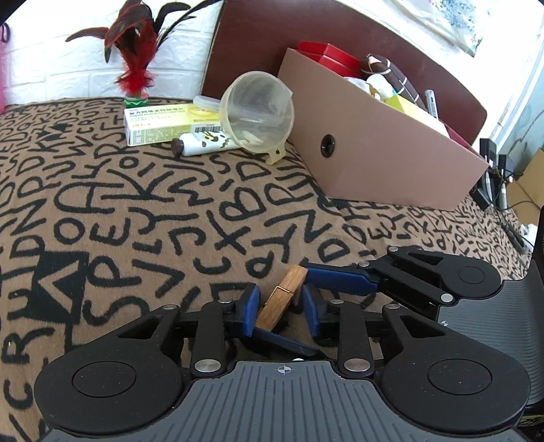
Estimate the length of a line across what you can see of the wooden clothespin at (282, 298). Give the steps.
Physical size ≈ 1.2 cm
Opposite edges: (272, 292), (289, 303)
Size in the image = √((289 - 272)² + (303 - 292)²) = 20 px
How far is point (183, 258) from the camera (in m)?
0.167
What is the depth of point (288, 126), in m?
0.275
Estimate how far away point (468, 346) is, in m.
0.056
